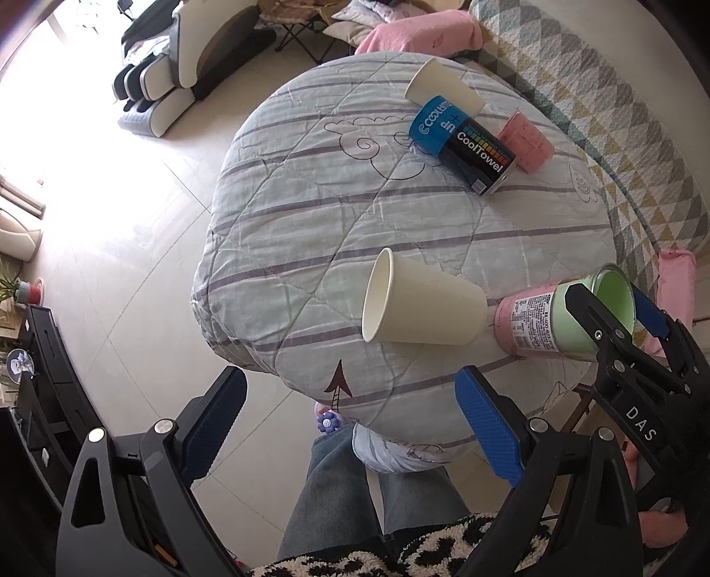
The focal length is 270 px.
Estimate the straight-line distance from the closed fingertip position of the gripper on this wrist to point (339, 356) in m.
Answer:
0.10

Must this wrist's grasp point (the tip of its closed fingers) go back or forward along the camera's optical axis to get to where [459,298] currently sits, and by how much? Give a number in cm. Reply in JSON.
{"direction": "forward", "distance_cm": 5.9}

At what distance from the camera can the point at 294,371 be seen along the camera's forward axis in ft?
0.78

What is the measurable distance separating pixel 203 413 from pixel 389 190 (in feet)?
0.83

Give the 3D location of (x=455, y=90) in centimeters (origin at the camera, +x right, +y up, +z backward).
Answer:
(12.7, 23.9, -24.0)

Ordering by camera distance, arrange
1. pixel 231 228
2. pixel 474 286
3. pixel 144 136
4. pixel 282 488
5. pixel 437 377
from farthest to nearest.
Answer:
pixel 144 136 > pixel 282 488 > pixel 231 228 > pixel 437 377 > pixel 474 286

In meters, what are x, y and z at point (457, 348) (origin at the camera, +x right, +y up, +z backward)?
(0.101, -0.052, -0.235)

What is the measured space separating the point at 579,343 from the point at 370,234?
0.20 meters

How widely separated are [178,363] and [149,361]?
6.35 inches

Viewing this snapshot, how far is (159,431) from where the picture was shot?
0.208 feet

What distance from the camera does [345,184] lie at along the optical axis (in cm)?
26.5

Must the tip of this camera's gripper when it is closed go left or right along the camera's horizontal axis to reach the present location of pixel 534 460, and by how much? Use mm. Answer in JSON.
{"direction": "right", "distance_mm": 51}

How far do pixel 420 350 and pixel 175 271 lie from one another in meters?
1.09

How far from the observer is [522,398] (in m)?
0.23

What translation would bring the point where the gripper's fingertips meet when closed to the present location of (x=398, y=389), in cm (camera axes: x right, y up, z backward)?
(4.4, -5.2, -9.8)

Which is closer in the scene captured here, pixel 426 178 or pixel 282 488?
pixel 426 178

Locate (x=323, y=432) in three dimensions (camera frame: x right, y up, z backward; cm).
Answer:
(-8.7, -49.7, -87.3)

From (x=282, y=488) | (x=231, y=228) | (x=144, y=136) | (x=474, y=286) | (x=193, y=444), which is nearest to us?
(x=193, y=444)

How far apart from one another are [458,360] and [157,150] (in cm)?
168.3

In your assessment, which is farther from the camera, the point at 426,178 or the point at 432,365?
the point at 426,178

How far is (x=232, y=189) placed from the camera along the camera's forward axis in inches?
10.36

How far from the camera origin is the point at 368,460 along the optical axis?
1.321ft

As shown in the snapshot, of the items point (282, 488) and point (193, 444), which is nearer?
point (193, 444)

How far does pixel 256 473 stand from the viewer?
83.1cm

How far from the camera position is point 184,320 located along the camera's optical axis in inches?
36.92

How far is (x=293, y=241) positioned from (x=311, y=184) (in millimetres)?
66

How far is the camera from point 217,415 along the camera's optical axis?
0.278 ft
